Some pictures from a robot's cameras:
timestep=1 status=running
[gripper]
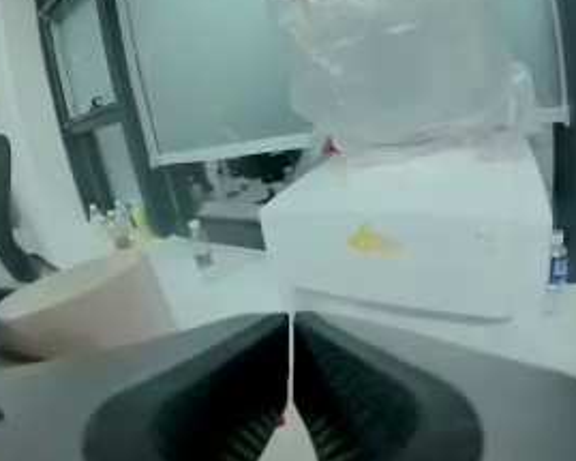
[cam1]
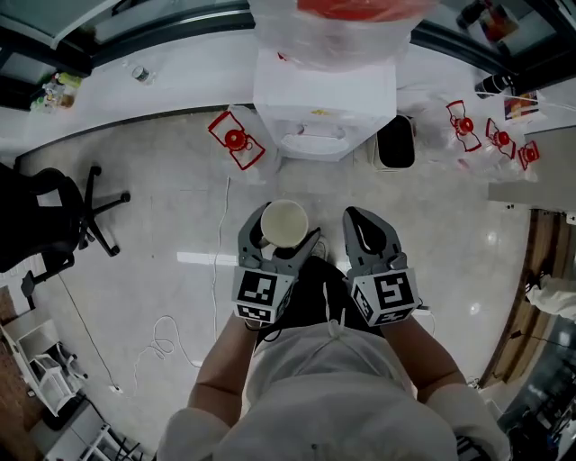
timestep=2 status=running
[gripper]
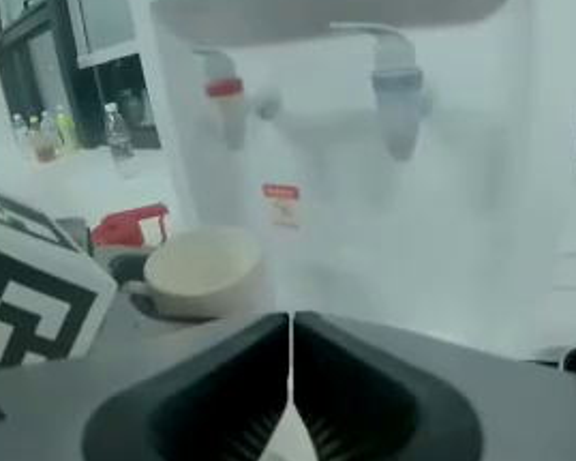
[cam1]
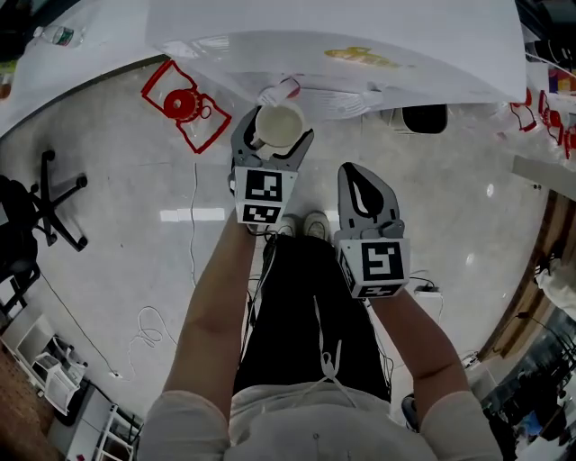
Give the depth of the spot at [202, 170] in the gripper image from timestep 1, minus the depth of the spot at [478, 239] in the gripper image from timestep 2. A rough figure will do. 1.26m.
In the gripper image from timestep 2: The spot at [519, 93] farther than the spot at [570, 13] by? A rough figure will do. Approx. 0.04m.
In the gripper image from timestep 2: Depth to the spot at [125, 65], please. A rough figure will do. Approx. 1.12m.
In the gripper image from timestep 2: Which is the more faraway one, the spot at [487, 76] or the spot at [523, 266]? The spot at [523, 266].
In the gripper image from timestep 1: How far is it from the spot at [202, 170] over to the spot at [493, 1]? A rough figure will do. Approx. 1.38m.
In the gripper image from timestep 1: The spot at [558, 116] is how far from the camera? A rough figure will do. Approx. 0.59m.
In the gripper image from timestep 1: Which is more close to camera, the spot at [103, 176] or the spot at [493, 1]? The spot at [493, 1].
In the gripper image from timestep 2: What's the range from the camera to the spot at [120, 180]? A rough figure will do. Approx. 0.90m.
